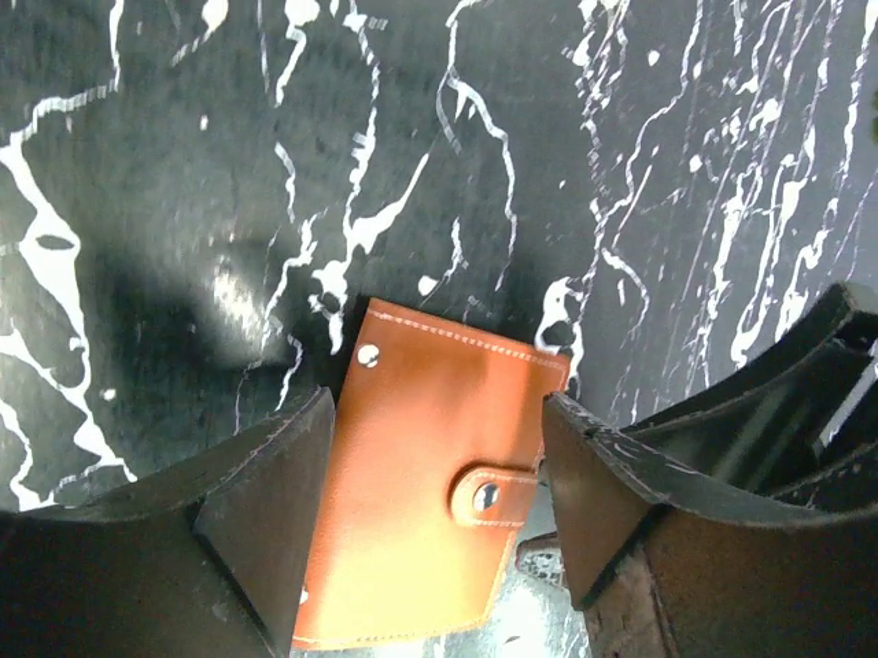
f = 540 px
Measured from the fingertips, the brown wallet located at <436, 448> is 2.9 centimeters away.
